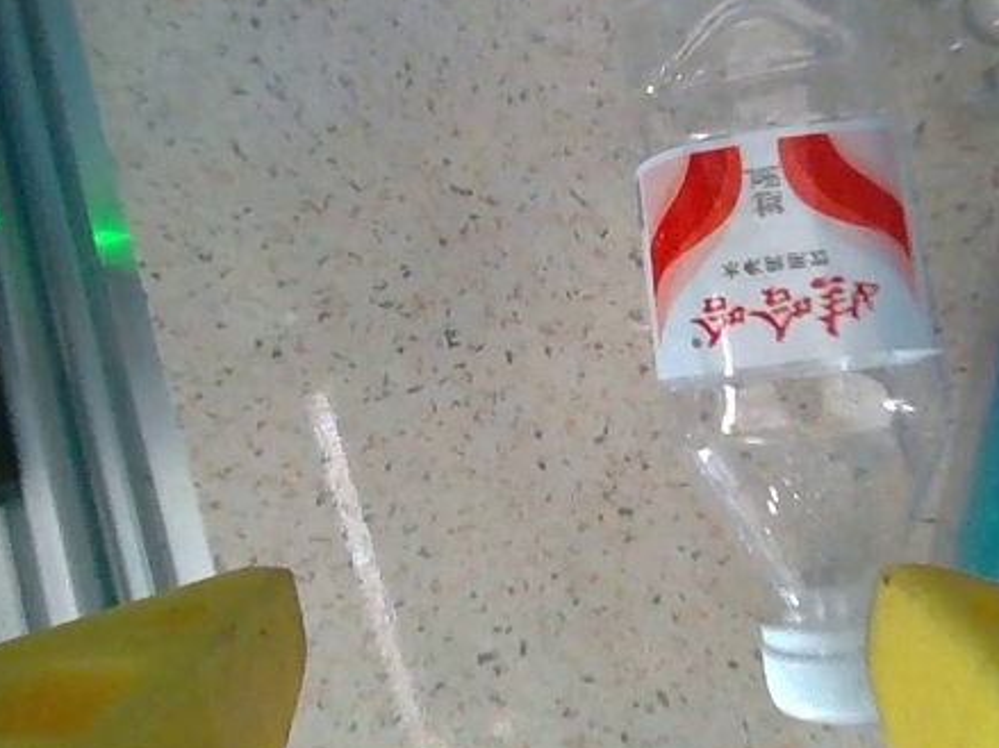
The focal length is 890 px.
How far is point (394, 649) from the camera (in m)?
0.24
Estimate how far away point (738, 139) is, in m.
0.18
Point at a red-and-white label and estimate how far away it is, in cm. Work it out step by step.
Location: (781, 258)
Edge pixels: (646, 267), (911, 239)
Apparent size = √((911 − 646)² + (267 − 239)²) = 266 px
True size ≈ 5.4 cm
Distance from the camera = focal length × true size / apparent size = 890 × 5.4 / 266 = 18.1 cm
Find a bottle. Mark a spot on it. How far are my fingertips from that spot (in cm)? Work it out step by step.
Where the fingertips would meet: pixel (583, 610), depth ≈ 9.3 cm
Bottle: pixel (797, 351), depth ≈ 17.5 cm
Forward = object depth − fingertip depth = 17.5 − 9.3 = 8.2 cm
Right of the fingertips ≈ 4.3 cm
Down from the fingertips ≈ -2.1 cm
Total distance = √(forward² + right² + down²) = √(8.2² + 4.3² + (-2.1)²) = 9.5 cm
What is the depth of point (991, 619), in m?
0.07
